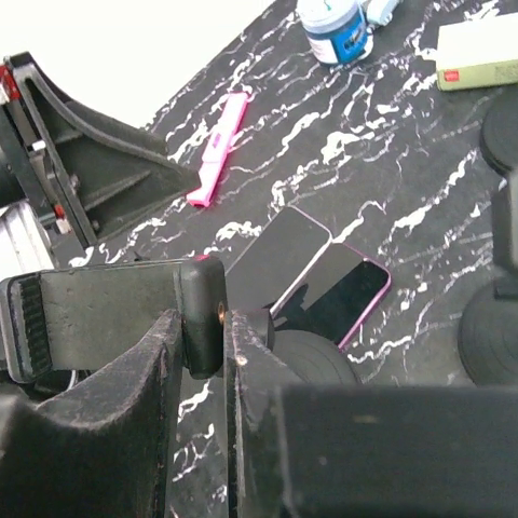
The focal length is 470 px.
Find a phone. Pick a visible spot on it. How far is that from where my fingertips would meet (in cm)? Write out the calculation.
Where the fingertips would meet: at (202, 319), depth ≈ 14.9 cm
Phone: at (339, 291), depth ≈ 43.1 cm
Forward = object depth − fingertip depth = 43.1 − 14.9 = 28.2 cm
Right of the fingertips ≈ 11.1 cm
Down from the fingertips ≈ 0.8 cm
Total distance = √(forward² + right² + down²) = √(28.2² + 11.1² + 0.8²) = 30.3 cm
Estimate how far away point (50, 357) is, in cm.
16.2
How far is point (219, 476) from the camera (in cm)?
42.4
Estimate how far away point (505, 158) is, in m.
0.405
